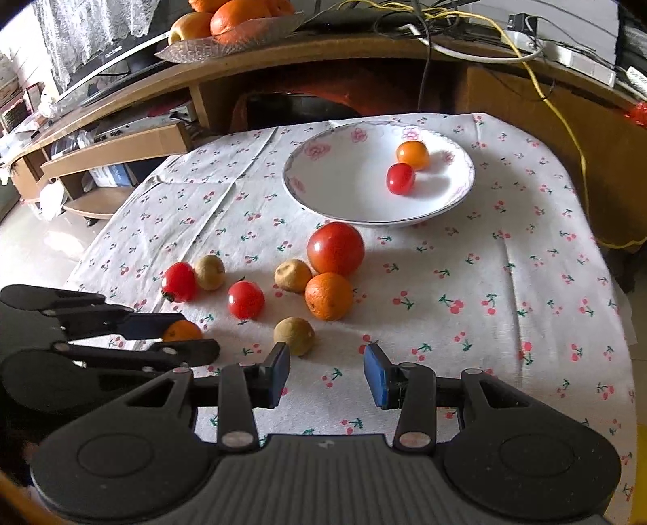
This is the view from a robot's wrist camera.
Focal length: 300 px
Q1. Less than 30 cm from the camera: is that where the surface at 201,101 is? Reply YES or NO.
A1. NO

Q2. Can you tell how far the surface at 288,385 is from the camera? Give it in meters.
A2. Somewhere near 0.185 m.

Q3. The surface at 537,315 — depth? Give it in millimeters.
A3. About 183 mm from the camera.

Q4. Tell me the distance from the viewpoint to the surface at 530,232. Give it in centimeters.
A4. Looks like 23.0 cm.

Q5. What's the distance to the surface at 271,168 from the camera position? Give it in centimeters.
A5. Around 34.8 cm.

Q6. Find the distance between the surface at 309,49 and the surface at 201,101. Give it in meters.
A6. About 0.205 m, straight-line.

